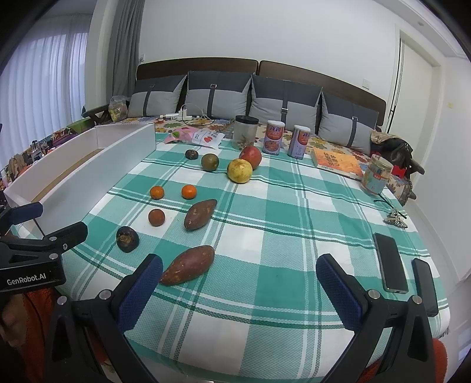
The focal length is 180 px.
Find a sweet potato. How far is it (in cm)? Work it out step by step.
Pixel: (189, 264)
Edges: (180, 253), (193, 279)
Apparent size = √((193 - 180)² + (279 - 253)²) = 29 px
Real size ≈ 3.8 cm
Distance from the camera = focal length · real size / apparent size = 180 · 3.8 / 29 = 23.6 cm
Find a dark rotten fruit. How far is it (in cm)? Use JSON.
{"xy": [127, 239], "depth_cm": 24.9}
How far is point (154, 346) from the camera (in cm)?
14.7
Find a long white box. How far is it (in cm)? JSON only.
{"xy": [97, 177], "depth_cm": 31.8}
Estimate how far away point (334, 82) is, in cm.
116.2
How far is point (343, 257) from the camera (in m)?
0.29
